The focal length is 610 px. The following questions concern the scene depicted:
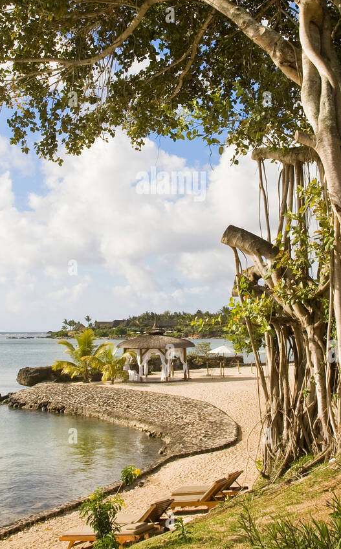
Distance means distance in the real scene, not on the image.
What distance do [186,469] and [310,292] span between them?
7.98 m

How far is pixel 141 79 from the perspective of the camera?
34.4 ft

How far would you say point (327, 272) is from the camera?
295 inches

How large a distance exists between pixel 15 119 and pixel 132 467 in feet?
24.7

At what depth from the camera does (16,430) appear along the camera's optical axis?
82.1 ft

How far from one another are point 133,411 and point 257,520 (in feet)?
61.4

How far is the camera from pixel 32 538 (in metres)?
10.4

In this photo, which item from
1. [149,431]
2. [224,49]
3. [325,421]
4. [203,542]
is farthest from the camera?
[149,431]

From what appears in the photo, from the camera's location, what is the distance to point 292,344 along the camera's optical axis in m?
8.85

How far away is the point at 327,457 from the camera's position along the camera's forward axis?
7.04 metres

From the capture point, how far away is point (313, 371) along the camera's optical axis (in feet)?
25.9

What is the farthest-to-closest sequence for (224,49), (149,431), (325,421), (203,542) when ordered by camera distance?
(149,431)
(224,49)
(325,421)
(203,542)

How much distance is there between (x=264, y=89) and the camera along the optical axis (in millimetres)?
9464

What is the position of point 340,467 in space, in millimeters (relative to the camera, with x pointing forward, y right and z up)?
(6148, 1652, -1859)

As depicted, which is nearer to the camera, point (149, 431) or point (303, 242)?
point (303, 242)

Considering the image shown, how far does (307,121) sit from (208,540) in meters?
6.06

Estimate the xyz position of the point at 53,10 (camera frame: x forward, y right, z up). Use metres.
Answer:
(7.57, -1.51, 3.40)

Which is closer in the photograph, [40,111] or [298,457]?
[298,457]

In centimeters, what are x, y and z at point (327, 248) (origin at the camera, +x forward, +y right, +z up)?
(711, 183, 30)

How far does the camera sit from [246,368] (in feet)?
141

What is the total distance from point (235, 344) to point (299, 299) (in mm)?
1651

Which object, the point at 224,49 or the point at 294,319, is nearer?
the point at 294,319

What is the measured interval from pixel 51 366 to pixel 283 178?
3358 cm
